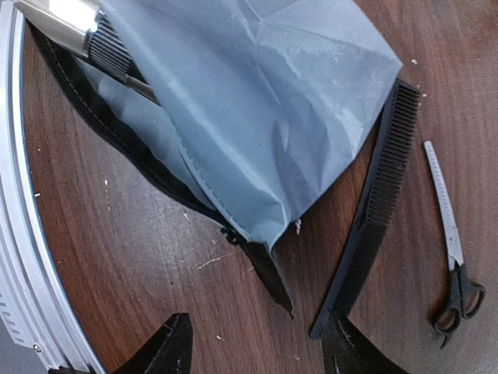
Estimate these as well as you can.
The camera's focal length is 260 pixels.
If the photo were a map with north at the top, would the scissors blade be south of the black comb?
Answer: yes
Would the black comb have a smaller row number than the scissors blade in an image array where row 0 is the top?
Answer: yes
